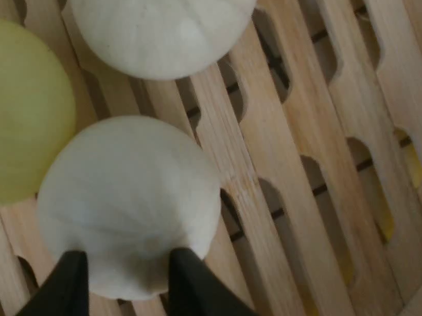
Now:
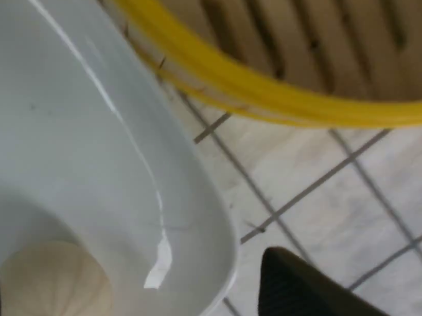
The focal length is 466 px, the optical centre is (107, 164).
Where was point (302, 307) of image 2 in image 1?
on the gripper
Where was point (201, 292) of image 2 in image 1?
out of view
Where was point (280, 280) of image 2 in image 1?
on the gripper
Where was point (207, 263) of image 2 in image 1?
out of view
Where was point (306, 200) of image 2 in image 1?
out of view
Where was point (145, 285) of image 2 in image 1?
out of view
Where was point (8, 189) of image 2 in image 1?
out of view
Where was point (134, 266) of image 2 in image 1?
out of view
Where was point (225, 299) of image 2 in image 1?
out of view
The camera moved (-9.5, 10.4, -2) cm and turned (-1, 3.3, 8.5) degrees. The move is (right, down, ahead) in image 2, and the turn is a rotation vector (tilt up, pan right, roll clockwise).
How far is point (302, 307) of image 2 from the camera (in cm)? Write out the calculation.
Match in image 1: it moves with the camera, so can't triangulate
Depth by eye ≈ 9.4 cm
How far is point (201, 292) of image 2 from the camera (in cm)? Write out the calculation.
Match in image 1: out of view, so can't triangulate
Depth by eye ≈ 20.8 cm
